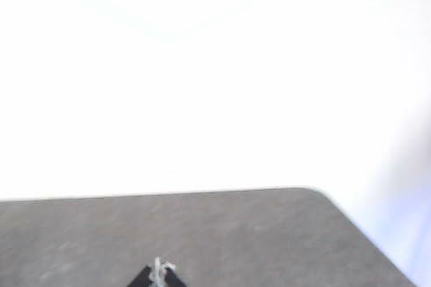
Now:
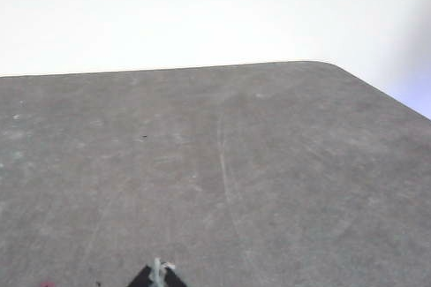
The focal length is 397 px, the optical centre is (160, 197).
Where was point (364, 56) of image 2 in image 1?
[352, 184]
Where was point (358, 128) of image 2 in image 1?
[337, 270]
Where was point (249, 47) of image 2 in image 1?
[253, 177]
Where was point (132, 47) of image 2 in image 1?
[157, 176]
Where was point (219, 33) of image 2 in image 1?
[228, 167]
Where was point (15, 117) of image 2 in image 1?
[63, 246]
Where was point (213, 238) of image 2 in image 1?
out of view
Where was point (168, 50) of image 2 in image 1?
[186, 179]
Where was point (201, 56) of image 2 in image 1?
[213, 183]
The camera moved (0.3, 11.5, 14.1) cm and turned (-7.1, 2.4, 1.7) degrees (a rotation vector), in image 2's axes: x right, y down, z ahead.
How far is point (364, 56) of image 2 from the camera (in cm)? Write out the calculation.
Match in image 1: (352, 184)
Lens distortion: small
Without the rotation = (352, 184) rotated by (7.1, -2.4, -1.7) degrees = (333, 130)
Disparity in y = 130 − 56 = 74 px
Pixels from centre = 130 − 197 = -67 px
Depth = (focal length × move down − pixels from centre × move ahead) ÷ disparity = (397 × 11.5 − (-67) × 14.1) ÷ 74 = (4565.5 − (-944.7)) ÷ 74 = 5510.2 ÷ 74 = 74.5 cm
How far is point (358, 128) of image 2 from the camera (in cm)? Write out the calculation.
Match in image 1: (337, 270)
Lens distortion: small
Without the rotation = (337, 270) rotated by (7.1, -2.4, -1.7) degrees = (316, 214)
Disparity in y = 214 − 128 = 86 px
Pixels from centre = 214 − 197 = 17 px
Depth = (focal length × move down − pixels from centre × move ahead) ÷ disparity = (397 × 11.5 − 17 × 14.1) ÷ 86 = (4565.5 − 239.7) ÷ 86 = 4325.8 ÷ 86 = 50.3 cm
